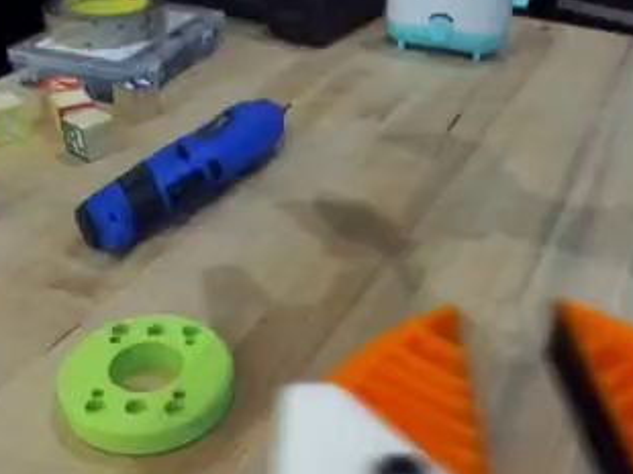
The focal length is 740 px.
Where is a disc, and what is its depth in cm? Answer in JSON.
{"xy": [143, 378], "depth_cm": 39.4}
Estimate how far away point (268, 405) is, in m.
0.391
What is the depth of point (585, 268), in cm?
49.7
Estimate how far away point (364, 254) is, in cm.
50.2
